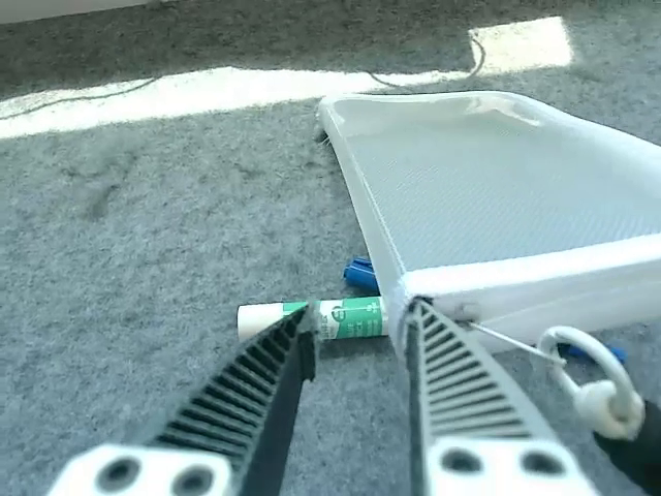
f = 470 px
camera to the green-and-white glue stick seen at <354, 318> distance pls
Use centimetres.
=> Depth: 23.5 centimetres.
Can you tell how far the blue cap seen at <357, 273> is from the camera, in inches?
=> That's 10.1 inches.
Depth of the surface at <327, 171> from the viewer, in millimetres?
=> Looks like 309 millimetres.
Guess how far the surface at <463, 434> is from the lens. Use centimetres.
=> Close to 8.3 centimetres.
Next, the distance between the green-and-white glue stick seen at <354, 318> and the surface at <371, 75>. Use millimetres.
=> Estimated: 218 millimetres.
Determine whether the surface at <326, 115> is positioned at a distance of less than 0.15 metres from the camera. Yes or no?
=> no
